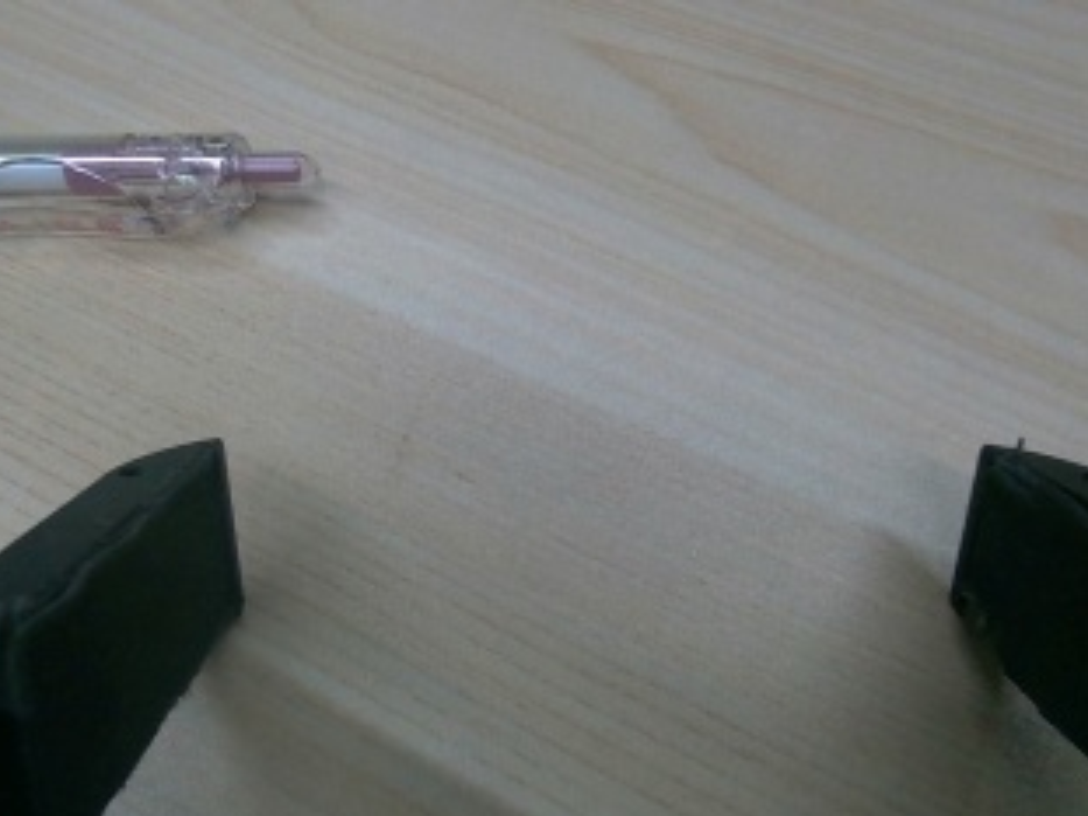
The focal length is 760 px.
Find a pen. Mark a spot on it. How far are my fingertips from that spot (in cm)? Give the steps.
Where the fingertips would meet: at (587, 464), depth ~ 11.2 cm
Pen: at (117, 183), depth ~ 11.7 cm
Ahead = object depth - fingertip depth = 11.7 - 11.2 = 0.5 cm
Right of the fingertips ~ -7.2 cm
Down from the fingertips ~ -4.3 cm
Distance = sqrt(ahead**2 + right**2 + down**2) = sqrt(0.5**2 + (-7.2)**2 + (-4.3)**2) = 8.4 cm
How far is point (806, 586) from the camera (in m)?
0.10
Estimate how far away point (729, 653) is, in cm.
9.4
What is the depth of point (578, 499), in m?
0.10
